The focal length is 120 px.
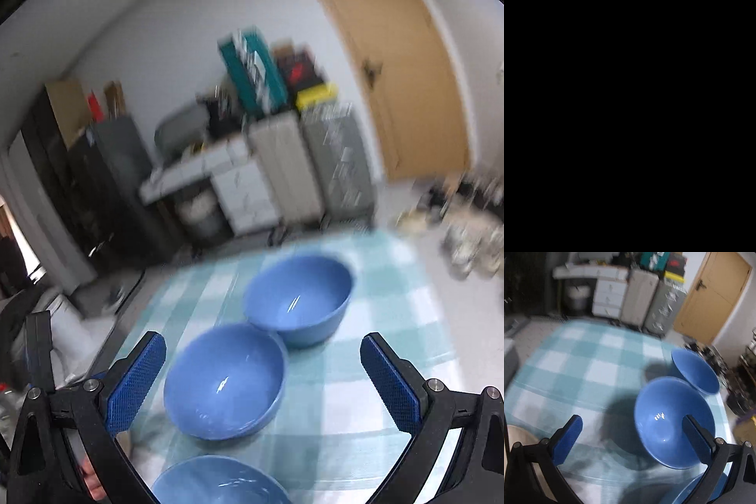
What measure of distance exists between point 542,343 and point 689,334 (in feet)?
7.237

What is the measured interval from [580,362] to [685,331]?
6.782 feet

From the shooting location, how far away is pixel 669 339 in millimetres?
1538

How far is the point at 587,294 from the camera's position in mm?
1152

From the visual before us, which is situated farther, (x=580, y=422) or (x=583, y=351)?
(x=583, y=351)

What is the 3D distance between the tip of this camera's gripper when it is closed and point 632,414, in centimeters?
12.3

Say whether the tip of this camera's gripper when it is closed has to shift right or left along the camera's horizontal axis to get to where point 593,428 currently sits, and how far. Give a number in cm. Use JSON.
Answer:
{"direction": "left", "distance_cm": 7.3}

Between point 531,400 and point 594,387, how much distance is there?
0.157m

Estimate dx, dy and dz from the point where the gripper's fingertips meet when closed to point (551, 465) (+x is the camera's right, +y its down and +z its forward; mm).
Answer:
(-46, 10, -89)

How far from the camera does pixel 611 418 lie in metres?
0.229

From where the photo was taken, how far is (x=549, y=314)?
1266mm

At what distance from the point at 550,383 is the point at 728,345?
2.413 m

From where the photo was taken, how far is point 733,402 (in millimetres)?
700

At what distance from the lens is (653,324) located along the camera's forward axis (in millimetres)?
1335

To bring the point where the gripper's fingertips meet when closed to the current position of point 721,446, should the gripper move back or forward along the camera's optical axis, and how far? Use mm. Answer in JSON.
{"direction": "back", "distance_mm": 77}

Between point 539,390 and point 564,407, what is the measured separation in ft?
0.260

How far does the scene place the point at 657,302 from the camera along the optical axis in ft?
3.669

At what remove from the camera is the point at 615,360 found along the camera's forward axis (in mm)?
338

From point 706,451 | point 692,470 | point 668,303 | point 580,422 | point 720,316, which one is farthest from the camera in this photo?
point 720,316

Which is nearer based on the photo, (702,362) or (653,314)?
(702,362)

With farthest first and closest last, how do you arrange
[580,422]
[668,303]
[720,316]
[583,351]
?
[720,316] → [668,303] → [583,351] → [580,422]

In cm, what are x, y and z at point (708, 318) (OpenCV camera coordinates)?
(137.6, -105.9, 155.7)

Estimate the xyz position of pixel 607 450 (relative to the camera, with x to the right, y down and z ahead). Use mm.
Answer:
(-42, 131, 186)

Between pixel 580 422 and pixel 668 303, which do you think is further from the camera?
pixel 668 303

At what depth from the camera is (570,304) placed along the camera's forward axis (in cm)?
117.8

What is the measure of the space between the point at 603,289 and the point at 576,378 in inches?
50.73

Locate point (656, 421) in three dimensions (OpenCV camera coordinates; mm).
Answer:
(55, 89, 229)
